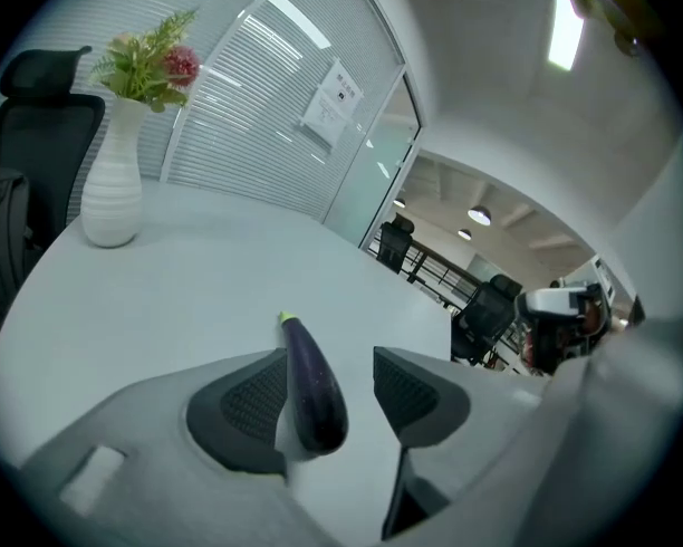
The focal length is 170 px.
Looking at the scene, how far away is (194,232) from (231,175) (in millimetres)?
578

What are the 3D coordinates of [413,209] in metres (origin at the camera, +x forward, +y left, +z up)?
(4.816, -2.248, 1.983)

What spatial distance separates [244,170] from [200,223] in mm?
558

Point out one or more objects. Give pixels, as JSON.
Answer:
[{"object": "eggplant", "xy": [309, 385]}]

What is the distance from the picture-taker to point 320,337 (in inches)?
8.89

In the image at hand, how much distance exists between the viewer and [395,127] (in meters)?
1.402

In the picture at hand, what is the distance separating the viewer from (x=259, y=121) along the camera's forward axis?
57.9 centimetres

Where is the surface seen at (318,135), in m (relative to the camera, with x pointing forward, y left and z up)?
(0.854, 0.137, 0.853)

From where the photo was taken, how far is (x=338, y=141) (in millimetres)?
983

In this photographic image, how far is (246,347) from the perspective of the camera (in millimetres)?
158

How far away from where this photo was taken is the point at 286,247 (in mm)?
450

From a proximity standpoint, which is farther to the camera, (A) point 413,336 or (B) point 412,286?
(B) point 412,286

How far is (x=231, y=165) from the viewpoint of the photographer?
24.55 inches

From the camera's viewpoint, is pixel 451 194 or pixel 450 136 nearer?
pixel 450 136

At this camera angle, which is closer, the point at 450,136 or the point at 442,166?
the point at 450,136

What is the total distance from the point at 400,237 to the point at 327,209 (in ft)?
3.369

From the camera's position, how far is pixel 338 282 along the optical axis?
40.7 cm

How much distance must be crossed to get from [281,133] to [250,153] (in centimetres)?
20.6
